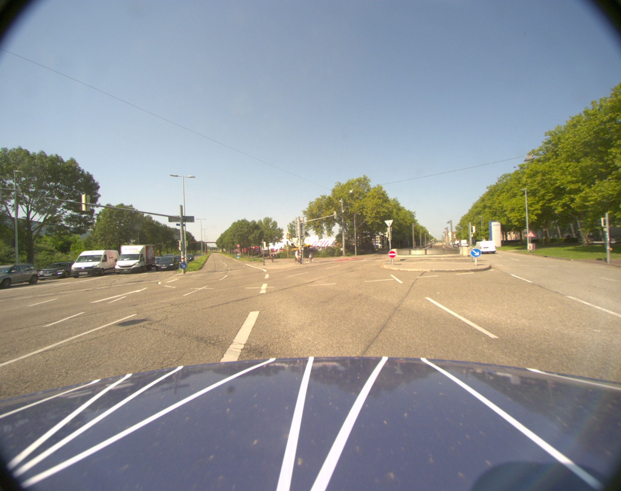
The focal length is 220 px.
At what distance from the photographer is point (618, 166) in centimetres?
1663

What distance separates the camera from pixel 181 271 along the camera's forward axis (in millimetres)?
22222

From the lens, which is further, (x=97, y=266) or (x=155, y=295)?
(x=97, y=266)

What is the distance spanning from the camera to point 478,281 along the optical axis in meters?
10.5

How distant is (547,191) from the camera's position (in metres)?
29.9

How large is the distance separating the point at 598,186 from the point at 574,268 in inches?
459

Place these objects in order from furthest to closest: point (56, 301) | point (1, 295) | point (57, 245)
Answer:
point (57, 245) → point (1, 295) → point (56, 301)

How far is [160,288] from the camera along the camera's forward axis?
504 inches

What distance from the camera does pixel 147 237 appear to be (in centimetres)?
5950

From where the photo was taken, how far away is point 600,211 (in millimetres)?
20724

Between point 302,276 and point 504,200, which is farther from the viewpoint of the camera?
point 504,200

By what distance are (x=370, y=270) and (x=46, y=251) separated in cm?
4490

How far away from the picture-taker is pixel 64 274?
20560mm

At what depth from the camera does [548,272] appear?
12.8m

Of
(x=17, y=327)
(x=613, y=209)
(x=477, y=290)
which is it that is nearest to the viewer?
(x=17, y=327)

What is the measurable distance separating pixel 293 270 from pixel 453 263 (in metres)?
14.5

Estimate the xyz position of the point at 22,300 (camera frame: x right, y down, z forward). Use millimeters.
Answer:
(-14097, 2545, 10632)

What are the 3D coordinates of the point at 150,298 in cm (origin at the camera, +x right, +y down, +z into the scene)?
(-696, 220, 943)

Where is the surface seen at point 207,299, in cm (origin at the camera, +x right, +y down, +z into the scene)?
(-403, 199, 844)

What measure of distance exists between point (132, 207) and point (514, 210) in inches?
2697

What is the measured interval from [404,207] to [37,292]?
8330cm

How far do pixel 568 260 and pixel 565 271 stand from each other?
8155 mm

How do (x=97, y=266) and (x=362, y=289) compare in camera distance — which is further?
(x=97, y=266)
